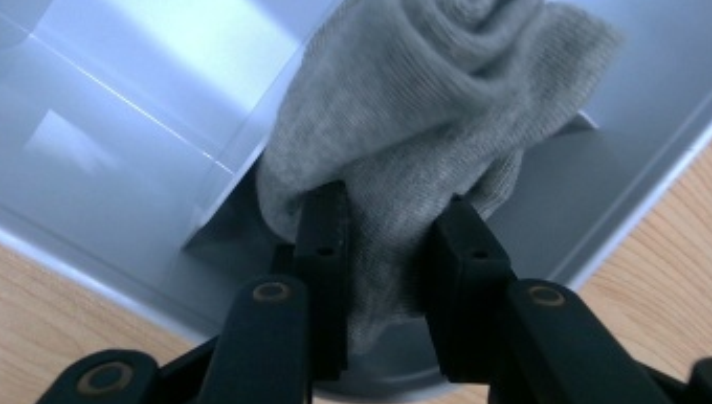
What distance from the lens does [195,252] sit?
9.9cm

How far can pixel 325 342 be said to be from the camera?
0.072 meters

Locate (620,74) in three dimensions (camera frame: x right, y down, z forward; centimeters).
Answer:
(6.4, -3.1, 11.1)

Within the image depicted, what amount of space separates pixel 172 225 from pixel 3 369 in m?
0.105

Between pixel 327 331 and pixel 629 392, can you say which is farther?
pixel 327 331

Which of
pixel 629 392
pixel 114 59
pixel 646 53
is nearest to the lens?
pixel 629 392

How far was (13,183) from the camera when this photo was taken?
7.3 cm

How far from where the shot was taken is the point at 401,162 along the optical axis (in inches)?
3.19

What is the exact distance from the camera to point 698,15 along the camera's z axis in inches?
4.01

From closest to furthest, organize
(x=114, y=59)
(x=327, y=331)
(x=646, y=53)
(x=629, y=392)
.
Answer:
(x=629, y=392) < (x=327, y=331) < (x=646, y=53) < (x=114, y=59)

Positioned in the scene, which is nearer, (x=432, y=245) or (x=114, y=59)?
(x=432, y=245)

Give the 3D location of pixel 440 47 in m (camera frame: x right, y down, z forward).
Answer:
(0.013, -0.023, 0.069)

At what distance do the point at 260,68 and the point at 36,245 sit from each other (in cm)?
9.0

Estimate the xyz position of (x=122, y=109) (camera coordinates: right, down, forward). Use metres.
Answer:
(-0.067, -0.027, 0.130)

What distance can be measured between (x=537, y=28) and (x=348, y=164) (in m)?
0.038

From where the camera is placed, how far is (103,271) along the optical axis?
7.1 cm

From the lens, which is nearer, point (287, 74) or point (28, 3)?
point (28, 3)

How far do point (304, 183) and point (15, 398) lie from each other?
146 mm

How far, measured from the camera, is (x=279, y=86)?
142 mm

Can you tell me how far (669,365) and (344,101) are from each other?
0.232 metres

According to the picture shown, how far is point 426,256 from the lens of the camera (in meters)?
0.086

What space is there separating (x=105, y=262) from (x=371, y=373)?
51 mm

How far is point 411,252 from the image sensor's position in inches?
3.33
